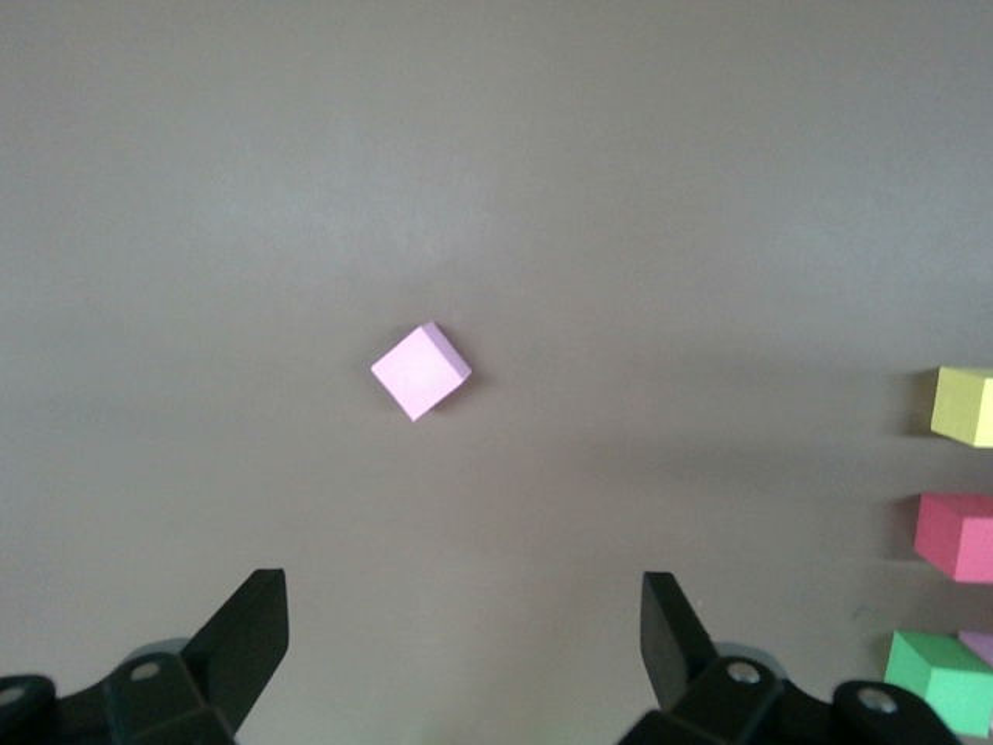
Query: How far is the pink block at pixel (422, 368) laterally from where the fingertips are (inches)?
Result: It comes to 2.4 inches left.
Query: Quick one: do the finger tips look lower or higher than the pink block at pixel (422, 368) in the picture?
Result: The finger tips are lower in the picture.
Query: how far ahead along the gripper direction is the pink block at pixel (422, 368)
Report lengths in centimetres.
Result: It's 37.6 centimetres.
